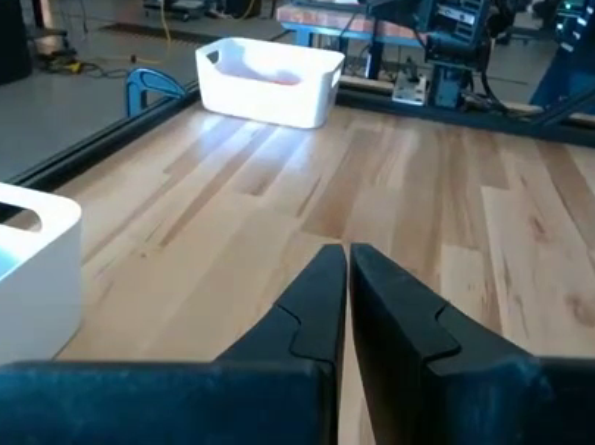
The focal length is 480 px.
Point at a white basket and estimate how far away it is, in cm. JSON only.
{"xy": [243, 63], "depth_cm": 77.5}
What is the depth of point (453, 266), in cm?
40.3
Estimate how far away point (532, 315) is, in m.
0.356
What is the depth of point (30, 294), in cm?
25.2
